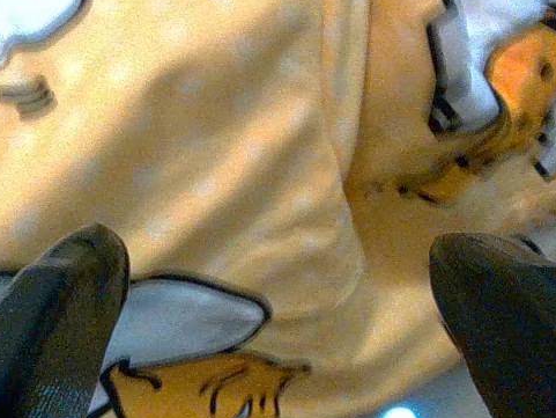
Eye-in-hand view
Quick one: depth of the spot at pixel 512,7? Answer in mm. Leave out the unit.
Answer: 313
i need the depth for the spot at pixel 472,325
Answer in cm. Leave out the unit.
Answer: 9
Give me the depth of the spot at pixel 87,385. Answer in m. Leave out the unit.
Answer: 0.08
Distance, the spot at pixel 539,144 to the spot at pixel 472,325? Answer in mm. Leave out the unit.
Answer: 340
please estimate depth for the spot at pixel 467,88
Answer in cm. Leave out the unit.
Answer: 28
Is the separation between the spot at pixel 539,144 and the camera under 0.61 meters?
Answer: Yes
